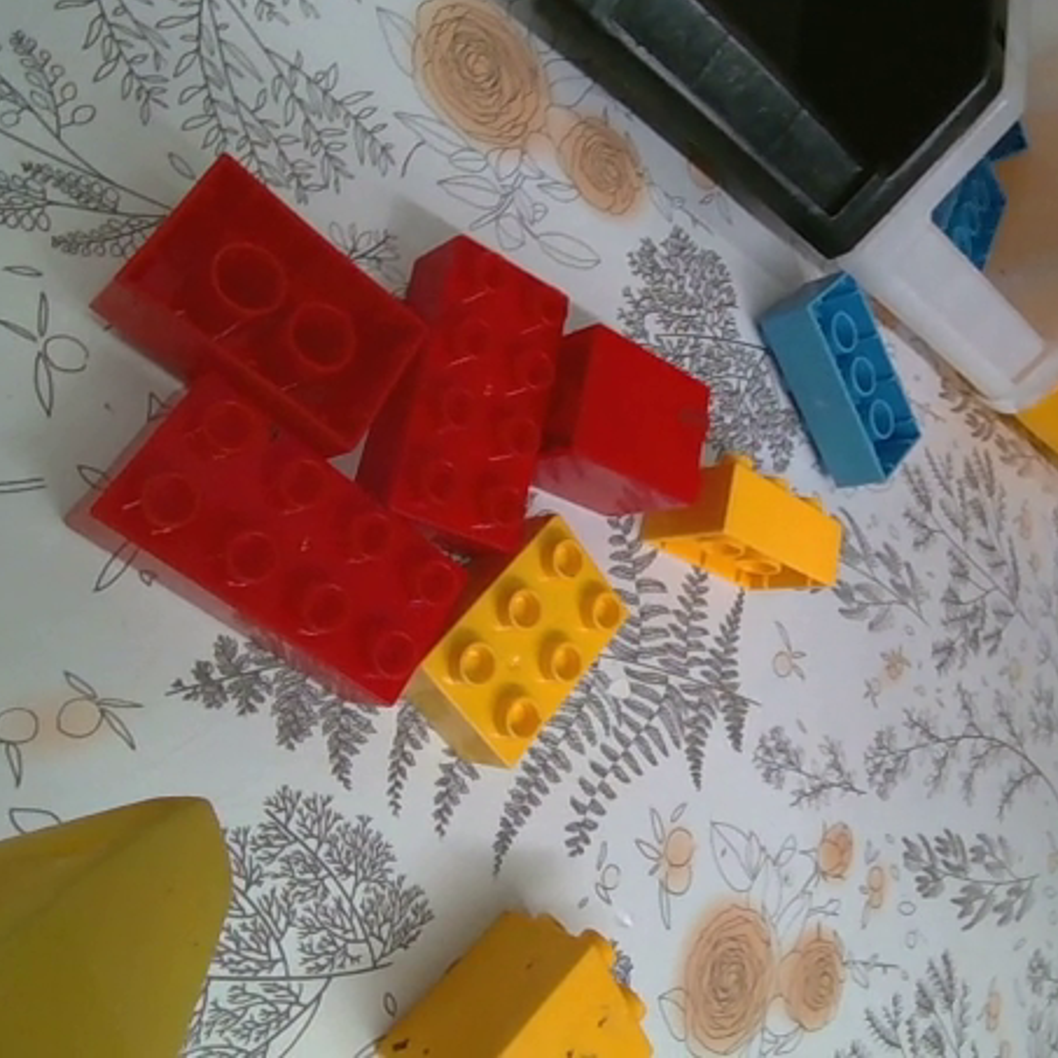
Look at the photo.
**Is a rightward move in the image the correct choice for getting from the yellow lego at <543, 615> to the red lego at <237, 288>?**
no

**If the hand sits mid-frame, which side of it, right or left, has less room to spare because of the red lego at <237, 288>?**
left

